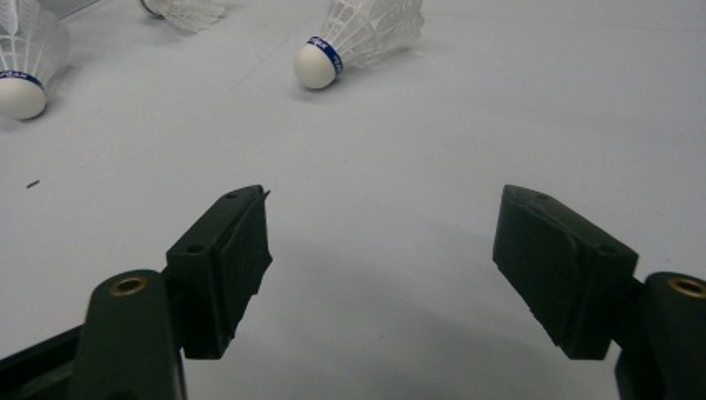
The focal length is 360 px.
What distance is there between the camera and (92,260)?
5.96 inches

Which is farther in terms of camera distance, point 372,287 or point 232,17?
point 232,17

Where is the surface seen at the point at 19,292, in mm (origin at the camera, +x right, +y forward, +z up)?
(-134, 144, -37)

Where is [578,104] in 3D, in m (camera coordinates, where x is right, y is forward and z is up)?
(0.119, 0.189, 0.050)

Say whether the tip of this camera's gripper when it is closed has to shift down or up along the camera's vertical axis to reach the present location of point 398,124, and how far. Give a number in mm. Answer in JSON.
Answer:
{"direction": "up", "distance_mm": 46}

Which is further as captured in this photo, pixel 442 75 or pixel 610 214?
pixel 442 75

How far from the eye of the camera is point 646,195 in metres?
0.15

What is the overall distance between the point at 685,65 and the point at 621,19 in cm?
6.4

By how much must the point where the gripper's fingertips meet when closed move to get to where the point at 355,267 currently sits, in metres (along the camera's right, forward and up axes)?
(-0.008, 0.025, -0.019)

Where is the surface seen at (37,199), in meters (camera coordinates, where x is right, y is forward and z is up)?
(-0.158, 0.180, 0.000)

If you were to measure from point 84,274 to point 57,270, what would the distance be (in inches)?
0.53

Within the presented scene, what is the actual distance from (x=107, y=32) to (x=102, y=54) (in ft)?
0.15

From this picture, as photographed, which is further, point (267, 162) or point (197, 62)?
point (197, 62)

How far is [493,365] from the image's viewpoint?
11.0 centimetres

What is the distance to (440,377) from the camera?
109 mm

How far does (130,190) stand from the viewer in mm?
178

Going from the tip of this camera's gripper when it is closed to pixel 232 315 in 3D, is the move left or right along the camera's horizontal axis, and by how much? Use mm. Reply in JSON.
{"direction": "left", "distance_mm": 34}

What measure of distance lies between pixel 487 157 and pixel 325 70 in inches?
3.99

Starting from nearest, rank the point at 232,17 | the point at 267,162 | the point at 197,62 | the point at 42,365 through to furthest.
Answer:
the point at 42,365, the point at 267,162, the point at 197,62, the point at 232,17

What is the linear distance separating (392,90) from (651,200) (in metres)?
0.14

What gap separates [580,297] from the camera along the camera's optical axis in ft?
0.23

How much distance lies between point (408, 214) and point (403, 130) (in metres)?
0.06

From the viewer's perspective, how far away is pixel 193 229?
0.08 meters

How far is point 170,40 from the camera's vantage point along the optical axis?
292mm

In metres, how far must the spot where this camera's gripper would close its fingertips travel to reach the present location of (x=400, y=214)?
0.04

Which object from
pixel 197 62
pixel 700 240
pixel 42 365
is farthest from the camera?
pixel 197 62

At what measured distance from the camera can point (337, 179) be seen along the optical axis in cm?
16.9
